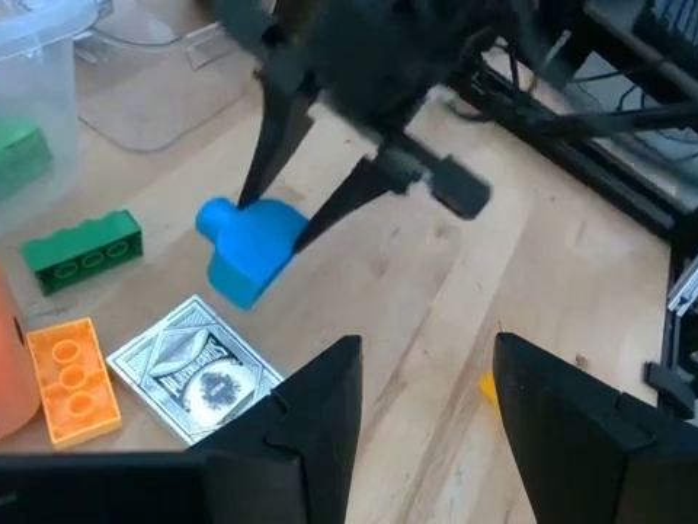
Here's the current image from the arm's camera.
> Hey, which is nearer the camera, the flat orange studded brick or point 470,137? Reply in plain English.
In the depth comparison of the flat orange studded brick and point 470,137, the closer one is the flat orange studded brick.
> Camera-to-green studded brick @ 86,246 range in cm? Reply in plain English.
Seen from the camera, the green studded brick @ 86,246 lies at a depth of 29.8 cm.
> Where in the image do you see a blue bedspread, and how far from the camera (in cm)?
I can't answer that: there isn't a blue bedspread in the photo.
